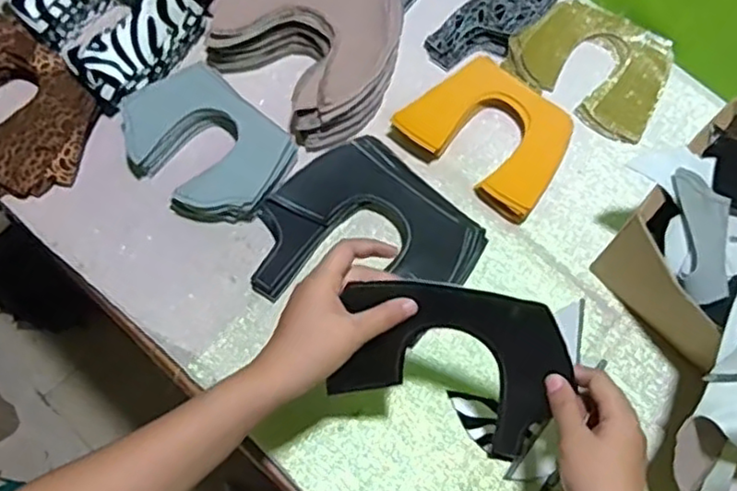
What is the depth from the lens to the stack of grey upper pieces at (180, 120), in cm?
63.8
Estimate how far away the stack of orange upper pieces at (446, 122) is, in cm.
67.1
